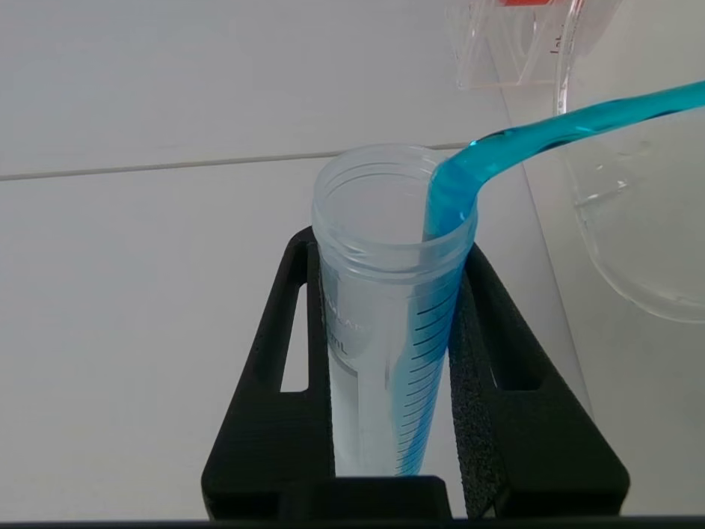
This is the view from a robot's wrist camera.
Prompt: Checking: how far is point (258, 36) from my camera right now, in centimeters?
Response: around 42.4 cm

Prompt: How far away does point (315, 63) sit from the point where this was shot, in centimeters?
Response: around 41.7 cm

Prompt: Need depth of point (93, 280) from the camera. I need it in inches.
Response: around 13.3 in

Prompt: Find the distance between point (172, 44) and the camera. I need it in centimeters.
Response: around 41.6 cm

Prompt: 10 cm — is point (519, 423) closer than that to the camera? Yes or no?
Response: yes

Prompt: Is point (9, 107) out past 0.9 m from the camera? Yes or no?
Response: no

